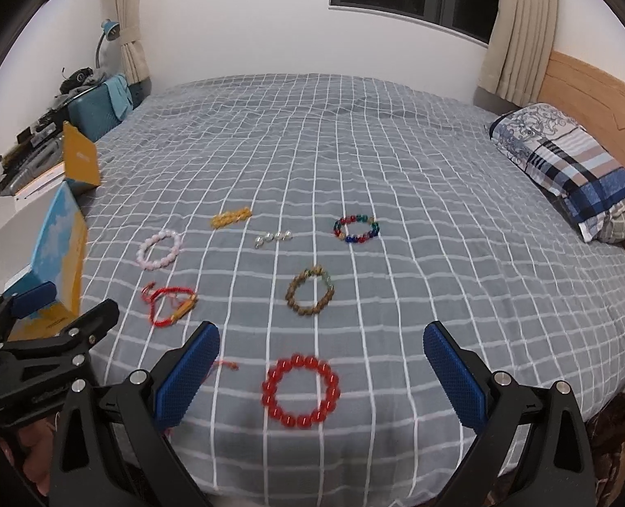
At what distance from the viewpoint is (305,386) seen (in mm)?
217

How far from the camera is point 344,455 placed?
0.17 meters

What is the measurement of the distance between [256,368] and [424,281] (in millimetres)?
233

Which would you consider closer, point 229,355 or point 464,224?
point 229,355

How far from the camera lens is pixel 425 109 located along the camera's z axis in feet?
2.72

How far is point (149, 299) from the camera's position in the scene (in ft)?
0.91

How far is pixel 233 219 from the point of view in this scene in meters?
0.37

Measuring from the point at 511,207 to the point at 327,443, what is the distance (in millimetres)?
582

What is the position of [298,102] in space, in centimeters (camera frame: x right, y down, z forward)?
(-5.6, -55.6, 81.4)

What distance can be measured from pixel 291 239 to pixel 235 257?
3.24 inches

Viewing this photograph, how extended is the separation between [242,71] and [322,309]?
1220mm

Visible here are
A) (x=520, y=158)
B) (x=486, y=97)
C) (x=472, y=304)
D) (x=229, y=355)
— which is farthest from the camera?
(x=486, y=97)

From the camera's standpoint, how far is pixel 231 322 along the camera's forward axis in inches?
10.37

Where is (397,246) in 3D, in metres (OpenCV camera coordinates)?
(0.123, -0.010, 0.352)

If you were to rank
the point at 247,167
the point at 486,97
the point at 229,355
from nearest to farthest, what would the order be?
the point at 229,355, the point at 247,167, the point at 486,97

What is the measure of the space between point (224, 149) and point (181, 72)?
903 mm

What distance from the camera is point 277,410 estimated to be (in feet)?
0.64

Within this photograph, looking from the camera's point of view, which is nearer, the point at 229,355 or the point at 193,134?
the point at 229,355

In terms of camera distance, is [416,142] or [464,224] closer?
[464,224]

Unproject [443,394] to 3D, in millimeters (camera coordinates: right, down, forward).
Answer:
(133, 146, 205)

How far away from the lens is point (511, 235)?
1.189 feet

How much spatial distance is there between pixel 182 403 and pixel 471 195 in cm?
57.2

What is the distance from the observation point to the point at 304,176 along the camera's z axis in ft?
1.53
